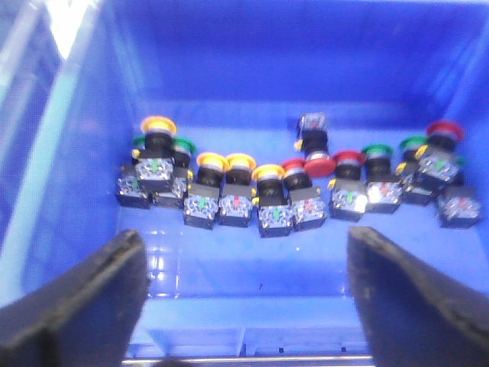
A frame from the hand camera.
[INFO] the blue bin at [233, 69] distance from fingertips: 375 mm
